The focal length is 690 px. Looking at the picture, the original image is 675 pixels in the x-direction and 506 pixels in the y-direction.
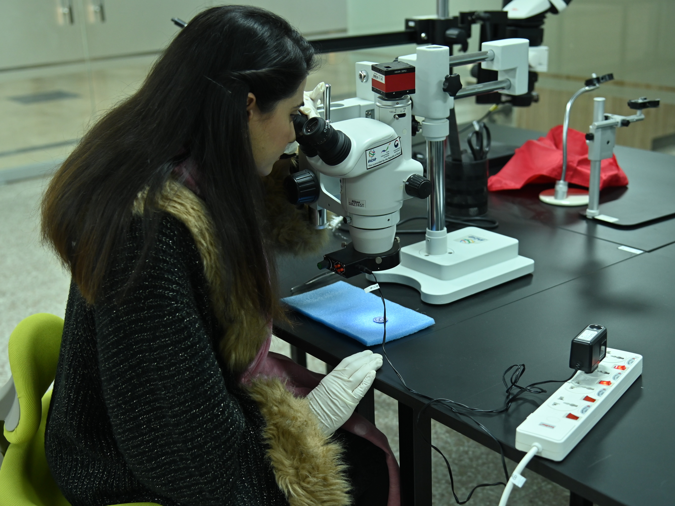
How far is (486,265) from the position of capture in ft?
4.72

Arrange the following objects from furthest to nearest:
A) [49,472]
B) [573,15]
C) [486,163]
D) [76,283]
1. [573,15]
2. [486,163]
3. [49,472]
4. [76,283]

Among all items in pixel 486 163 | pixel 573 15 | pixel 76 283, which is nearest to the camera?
pixel 76 283

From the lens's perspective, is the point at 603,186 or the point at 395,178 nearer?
the point at 395,178

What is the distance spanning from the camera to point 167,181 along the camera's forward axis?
997 mm

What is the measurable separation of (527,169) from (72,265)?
1.41 meters

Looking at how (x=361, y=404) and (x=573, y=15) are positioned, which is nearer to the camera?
(x=361, y=404)

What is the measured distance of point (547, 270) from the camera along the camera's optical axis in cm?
149

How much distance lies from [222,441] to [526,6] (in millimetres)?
1735

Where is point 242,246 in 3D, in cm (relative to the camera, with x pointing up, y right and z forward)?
(1, -14, 104)

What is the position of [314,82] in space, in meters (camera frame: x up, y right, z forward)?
(1.40, -0.19, 5.70)

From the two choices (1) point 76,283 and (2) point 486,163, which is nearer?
(1) point 76,283

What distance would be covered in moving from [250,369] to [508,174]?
1184 mm

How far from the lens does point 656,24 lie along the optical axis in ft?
13.3

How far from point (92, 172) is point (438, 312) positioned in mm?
677

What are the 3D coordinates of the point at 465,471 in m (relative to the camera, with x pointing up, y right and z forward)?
(-0.60, 0.35, 1.90)

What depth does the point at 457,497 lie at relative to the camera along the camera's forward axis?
1730 millimetres

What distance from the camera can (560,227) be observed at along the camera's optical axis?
68.2 inches

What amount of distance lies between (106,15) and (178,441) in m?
4.26

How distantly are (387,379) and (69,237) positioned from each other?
1.76ft

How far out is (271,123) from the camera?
110 centimetres

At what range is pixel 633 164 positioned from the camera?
7.16 feet

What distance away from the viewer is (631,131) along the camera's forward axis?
443cm
